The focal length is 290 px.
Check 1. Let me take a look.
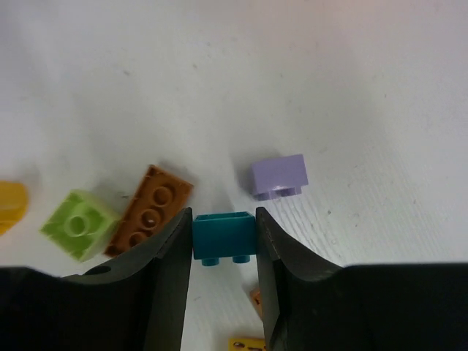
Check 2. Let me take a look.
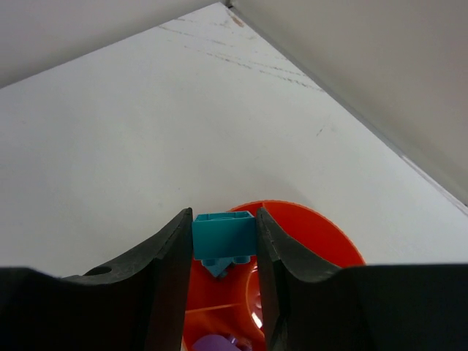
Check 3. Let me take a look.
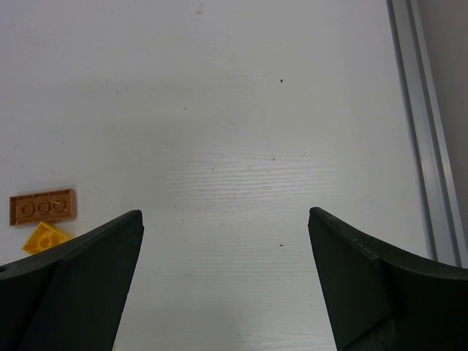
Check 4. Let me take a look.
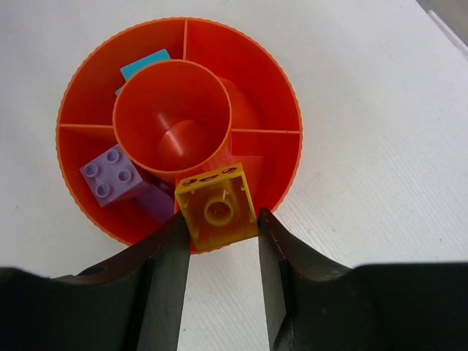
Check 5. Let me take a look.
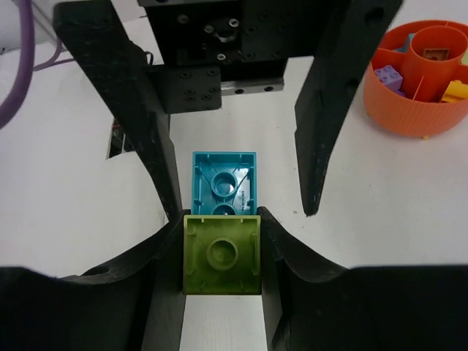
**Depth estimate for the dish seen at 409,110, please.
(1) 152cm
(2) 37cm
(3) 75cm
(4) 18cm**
2

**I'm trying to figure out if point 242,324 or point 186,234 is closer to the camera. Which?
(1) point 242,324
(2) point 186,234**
2

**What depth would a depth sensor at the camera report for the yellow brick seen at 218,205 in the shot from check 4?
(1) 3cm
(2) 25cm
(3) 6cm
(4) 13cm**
4

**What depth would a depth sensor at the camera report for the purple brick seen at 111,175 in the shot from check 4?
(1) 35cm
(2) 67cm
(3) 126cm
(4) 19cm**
4

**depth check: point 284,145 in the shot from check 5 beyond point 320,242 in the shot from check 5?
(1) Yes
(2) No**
1

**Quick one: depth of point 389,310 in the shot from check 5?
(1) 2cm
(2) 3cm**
2

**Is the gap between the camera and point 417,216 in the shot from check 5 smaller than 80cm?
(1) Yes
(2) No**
1

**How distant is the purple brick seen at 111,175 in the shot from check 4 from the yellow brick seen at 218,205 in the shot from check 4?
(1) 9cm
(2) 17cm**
1

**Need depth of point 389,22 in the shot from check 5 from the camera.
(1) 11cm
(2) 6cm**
1

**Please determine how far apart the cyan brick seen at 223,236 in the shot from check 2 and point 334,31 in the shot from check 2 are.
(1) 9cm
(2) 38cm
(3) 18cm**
2

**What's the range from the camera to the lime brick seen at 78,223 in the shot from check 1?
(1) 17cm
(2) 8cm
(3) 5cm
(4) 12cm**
1

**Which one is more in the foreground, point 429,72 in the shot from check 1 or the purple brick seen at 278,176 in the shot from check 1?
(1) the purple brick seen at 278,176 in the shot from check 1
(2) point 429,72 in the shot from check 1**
1

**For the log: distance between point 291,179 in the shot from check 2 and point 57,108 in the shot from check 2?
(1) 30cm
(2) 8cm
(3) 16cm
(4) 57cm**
1

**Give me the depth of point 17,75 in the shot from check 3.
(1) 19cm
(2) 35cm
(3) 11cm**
2

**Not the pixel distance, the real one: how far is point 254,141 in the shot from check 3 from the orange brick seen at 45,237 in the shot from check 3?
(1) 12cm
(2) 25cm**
2

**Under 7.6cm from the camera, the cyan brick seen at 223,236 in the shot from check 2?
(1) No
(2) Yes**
1

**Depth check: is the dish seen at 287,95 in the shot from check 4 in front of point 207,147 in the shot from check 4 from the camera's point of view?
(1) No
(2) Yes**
2

